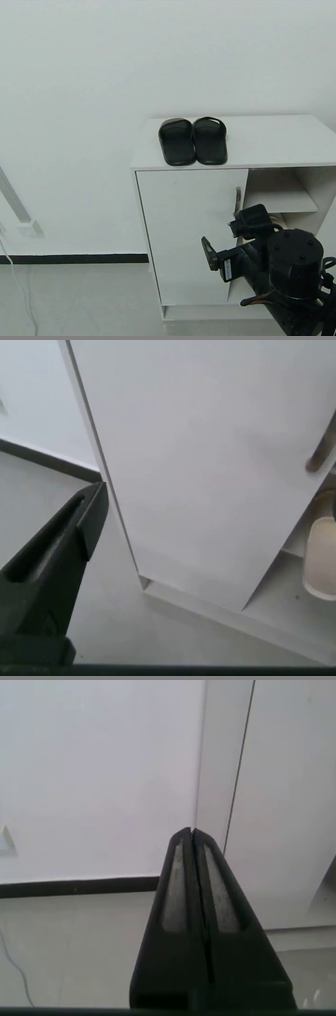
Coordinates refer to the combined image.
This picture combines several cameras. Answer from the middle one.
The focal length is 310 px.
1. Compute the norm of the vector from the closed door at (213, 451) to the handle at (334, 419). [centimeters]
13 cm.
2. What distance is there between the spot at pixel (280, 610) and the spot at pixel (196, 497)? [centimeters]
45 cm.
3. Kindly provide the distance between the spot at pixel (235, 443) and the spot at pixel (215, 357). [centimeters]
9 cm.
